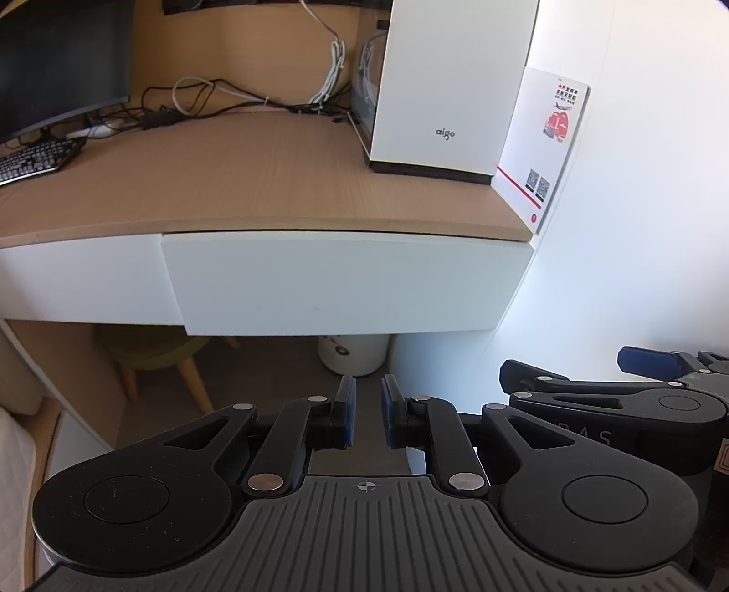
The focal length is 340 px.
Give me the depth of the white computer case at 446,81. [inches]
It's roughly 14.9 in from the lens.
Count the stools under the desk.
One stool.
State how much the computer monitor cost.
Can't tell from the photo.
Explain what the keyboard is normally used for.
It is used for typing text and commands into a computer.
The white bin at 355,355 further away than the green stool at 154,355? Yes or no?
yes
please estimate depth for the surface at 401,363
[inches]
Estimated at 38.5 in.
